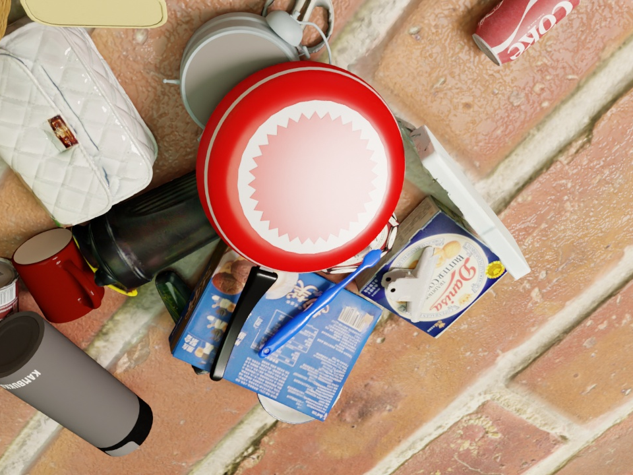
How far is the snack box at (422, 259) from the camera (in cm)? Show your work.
Edge pixels: (464, 226), (389, 311)
Real size across the view: about 14.3 cm
Size in pixels = sqrt((464 - 389)^2 + (311 - 226)^2) = 113 px
Focal length: about 610 px
Depth = focal length * real size / size in pixels = 610 * 14.3 / 113 = 77.2 cm
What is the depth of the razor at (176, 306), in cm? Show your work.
Edge pixels: (161, 271), (207, 371)
Real size across the view: about 13.7 cm
Size in pixels = sqrt((207 - 161)^2 + (371 - 271)^2) = 110 px
Depth = focal length * real size / size in pixels = 610 * 13.7 / 110 = 76.0 cm
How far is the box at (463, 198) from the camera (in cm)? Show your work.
Edge pixels: (397, 121), (525, 275)
Real size across the view: about 21.7 cm
Size in pixels = sqrt((525 - 397)^2 + (275 - 121)^2) = 200 px
Depth = focal length * real size / size in pixels = 610 * 21.7 / 200 = 66.2 cm
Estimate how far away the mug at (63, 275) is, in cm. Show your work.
Edge pixels: (34, 235), (81, 317)
Real size across the view: about 10.5 cm
Size in pixels = sqrt((81 - 34)^2 + (317 - 235)^2) = 95 px
Depth = focal length * real size / size in pixels = 610 * 10.5 / 95 = 67.4 cm
